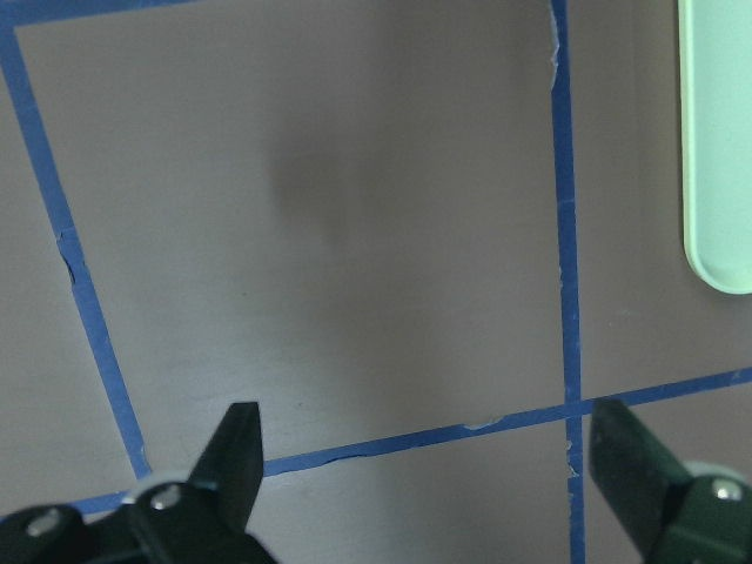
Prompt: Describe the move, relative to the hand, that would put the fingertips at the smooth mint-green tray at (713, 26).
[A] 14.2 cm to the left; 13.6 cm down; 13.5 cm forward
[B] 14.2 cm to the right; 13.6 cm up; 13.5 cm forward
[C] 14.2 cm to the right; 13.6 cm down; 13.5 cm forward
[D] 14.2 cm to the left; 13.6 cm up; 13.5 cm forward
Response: [B]

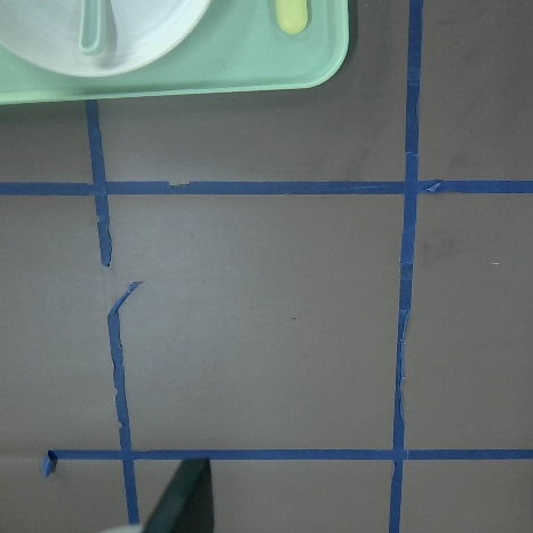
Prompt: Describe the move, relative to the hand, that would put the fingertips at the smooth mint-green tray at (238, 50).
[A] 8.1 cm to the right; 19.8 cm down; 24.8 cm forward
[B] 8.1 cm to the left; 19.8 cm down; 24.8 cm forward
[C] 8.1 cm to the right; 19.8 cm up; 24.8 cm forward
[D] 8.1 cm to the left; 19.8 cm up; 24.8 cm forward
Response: [D]

